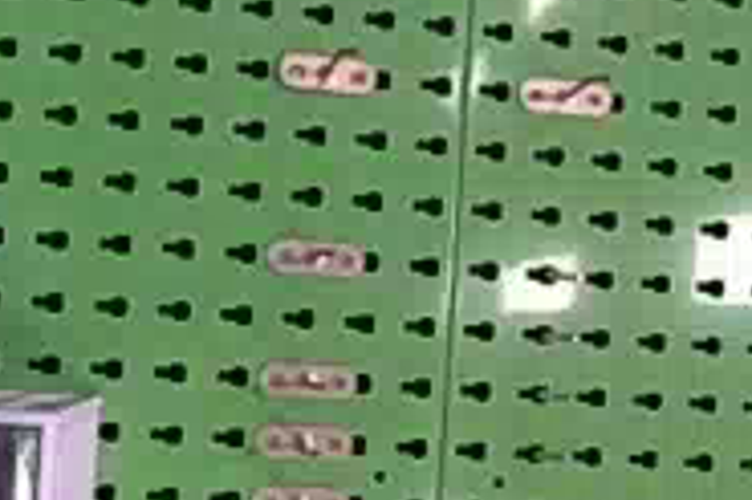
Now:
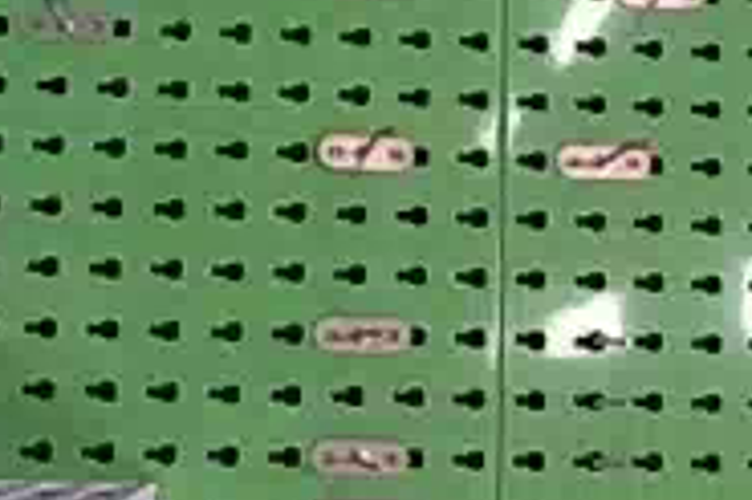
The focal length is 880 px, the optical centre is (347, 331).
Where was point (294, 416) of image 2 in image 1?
[244, 336]
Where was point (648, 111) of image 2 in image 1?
[612, 49]
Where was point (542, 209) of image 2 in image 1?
[502, 141]
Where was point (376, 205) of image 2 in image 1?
[335, 127]
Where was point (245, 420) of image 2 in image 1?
[195, 338]
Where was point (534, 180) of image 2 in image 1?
[496, 112]
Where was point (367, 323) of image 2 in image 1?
[322, 246]
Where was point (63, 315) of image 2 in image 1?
[10, 222]
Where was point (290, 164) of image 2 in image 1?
[250, 81]
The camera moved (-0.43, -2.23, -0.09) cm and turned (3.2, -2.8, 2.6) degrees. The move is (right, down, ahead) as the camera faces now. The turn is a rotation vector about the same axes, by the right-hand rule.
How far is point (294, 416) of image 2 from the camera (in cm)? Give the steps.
Match in image 1: (244, 336)
Lens distortion: small
Without the rotation = (244, 336) rotated by (-3.2, 2.8, -2.6) degrees = (289, 389)
Parallax in y = 389 − 416 = -27 px
Pixels from centre = 389 − 331 = 58 px
Depth = (focal length × move down − pixels from centre × move ahead) / parallax = (880 × (-2.23) − 58 × (-0.09)) / (-27) = (-1962.4 − (-5.22)) / (-27) = -1957.18 / (-27) = 72.5 cm
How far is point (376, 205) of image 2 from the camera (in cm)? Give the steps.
Match in image 1: (335, 127)
Lens distortion: small
Without the rotation = (335, 127) rotated by (-3.2, 2.8, -2.6) degrees = (370, 178)
Parallax in y = 178 − 205 = -27 px
Pixels from centre = 178 − 331 = -153 px
Depth = (focal length × move down − pixels from centre × move ahead) / parallax = (880 × (-2.23) − (-153) × (-0.09)) / (-27) = (-1962.4 − 13.77) / (-27) = -1976.17 / (-27) = 73.2 cm
